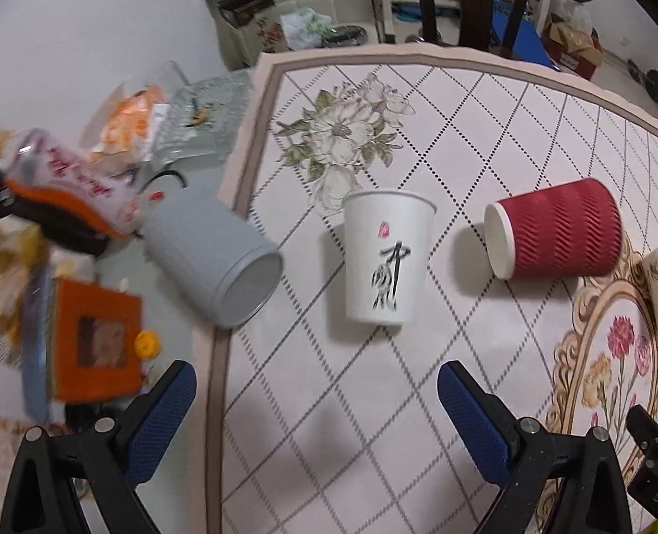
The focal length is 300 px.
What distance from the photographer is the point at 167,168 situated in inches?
12.93

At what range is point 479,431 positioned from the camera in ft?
0.259

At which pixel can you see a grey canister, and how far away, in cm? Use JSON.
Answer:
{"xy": [217, 263], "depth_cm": 19.0}

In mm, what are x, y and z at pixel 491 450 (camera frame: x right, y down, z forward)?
(52, 57, 69)

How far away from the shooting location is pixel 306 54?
0.333m

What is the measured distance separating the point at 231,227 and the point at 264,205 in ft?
0.268

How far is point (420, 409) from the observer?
210 millimetres

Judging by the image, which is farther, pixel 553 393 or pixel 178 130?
pixel 178 130

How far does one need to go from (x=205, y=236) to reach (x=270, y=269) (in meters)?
0.057

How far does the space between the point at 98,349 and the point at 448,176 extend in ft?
1.232

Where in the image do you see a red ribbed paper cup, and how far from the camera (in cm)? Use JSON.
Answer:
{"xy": [557, 229], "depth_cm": 16.0}

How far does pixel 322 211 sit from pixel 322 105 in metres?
0.139

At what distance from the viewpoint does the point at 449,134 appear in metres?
0.264

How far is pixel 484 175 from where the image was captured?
24.7 centimetres

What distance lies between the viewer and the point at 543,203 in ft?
0.551

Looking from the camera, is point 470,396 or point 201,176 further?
point 201,176

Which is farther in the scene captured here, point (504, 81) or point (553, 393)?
point (504, 81)

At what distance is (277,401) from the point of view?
231 millimetres

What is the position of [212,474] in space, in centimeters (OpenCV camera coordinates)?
(-11.3, 20.5, 22.1)
